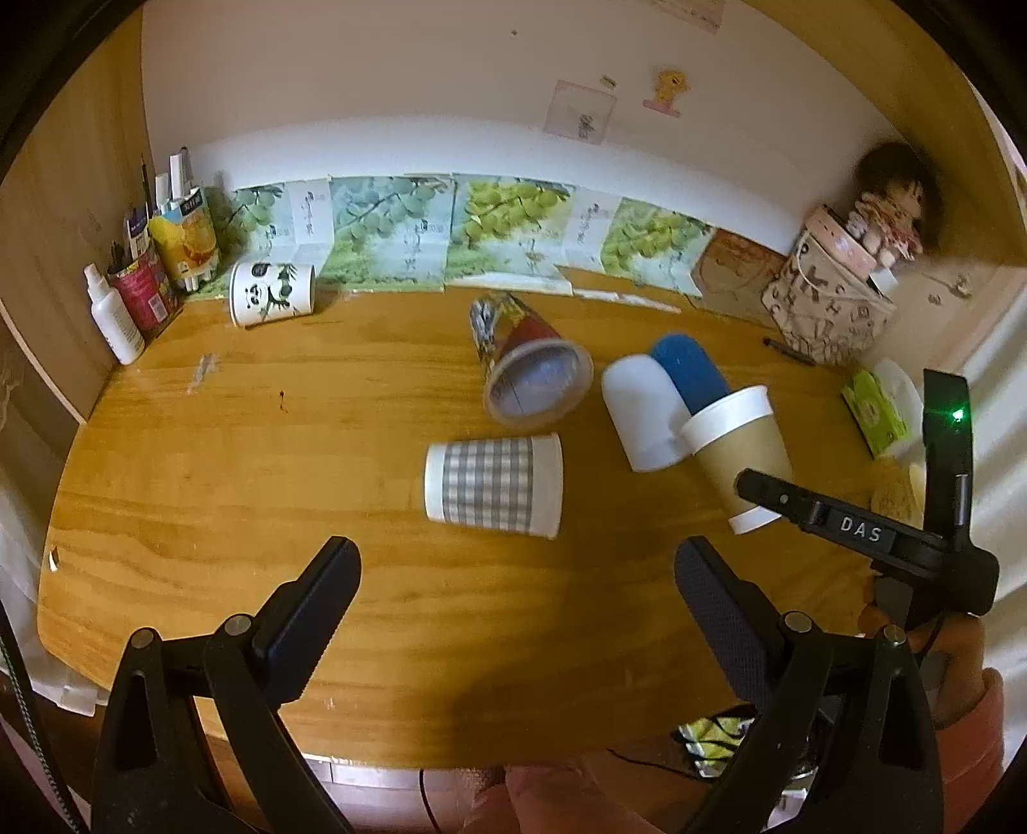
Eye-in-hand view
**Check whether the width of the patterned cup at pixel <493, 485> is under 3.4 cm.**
no

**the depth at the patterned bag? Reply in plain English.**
The distance from the camera to the patterned bag is 42.5 cm.

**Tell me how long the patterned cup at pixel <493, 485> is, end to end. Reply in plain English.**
In the real world, the longest dimension of the patterned cup at pixel <493, 485> is about 8.5 cm.

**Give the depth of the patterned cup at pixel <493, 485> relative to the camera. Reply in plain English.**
Measured from the camera, the patterned cup at pixel <493, 485> is 23.6 cm away.

